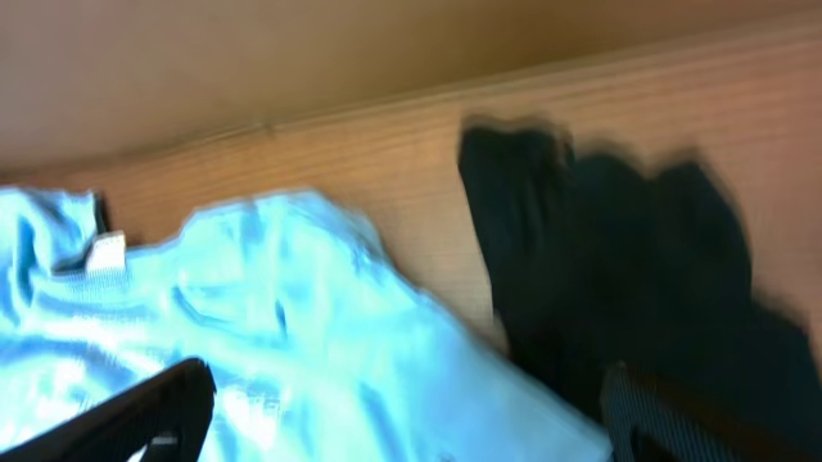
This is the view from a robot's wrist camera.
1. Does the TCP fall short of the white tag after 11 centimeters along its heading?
yep
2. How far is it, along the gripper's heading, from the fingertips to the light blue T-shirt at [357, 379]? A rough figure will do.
12 centimeters
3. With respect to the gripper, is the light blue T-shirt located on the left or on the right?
left
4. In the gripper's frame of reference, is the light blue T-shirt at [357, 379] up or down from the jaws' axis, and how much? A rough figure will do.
12 centimeters down
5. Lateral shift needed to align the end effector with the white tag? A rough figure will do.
23 centimeters left
